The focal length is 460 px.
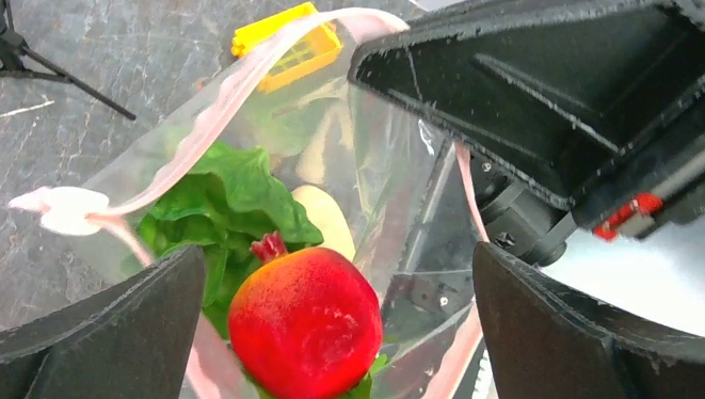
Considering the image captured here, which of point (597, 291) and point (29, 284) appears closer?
point (29, 284)

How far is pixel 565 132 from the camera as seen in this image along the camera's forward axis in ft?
0.468

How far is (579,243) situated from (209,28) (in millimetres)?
500

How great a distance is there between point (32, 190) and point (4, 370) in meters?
0.406

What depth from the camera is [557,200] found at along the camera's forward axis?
0.478 feet

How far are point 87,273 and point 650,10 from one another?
42.0 cm

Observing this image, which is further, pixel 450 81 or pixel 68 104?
pixel 68 104

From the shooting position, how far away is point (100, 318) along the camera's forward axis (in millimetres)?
87

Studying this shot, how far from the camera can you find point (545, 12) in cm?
12.0

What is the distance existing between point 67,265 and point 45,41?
0.221m

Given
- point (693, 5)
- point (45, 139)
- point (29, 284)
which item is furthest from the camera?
point (45, 139)

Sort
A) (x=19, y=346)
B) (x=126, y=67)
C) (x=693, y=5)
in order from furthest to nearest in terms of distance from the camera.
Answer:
1. (x=126, y=67)
2. (x=693, y=5)
3. (x=19, y=346)

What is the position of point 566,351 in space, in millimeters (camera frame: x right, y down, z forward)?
(40, 29, 87)

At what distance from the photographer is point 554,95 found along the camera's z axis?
5.34 inches

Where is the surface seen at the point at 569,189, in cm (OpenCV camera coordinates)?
(6.8, -0.3, 14.6)

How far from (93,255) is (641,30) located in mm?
416

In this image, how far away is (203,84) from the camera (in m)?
0.473

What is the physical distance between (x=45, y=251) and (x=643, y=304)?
0.653 metres

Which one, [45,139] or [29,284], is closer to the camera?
[29,284]

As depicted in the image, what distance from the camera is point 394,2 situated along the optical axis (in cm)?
59.5

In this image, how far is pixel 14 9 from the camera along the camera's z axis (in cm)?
43.3

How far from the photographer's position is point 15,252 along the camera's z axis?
374mm

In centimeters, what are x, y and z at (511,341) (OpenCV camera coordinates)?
(3.9, 3.5, 11.5)
